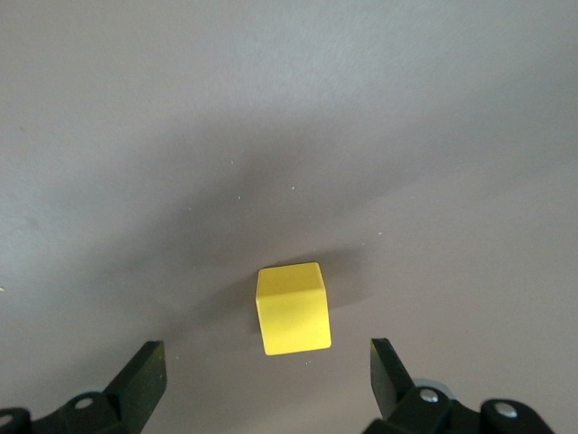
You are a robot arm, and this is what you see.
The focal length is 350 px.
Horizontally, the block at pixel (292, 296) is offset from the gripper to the right.
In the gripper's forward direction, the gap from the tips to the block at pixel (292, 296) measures 88 millimetres.
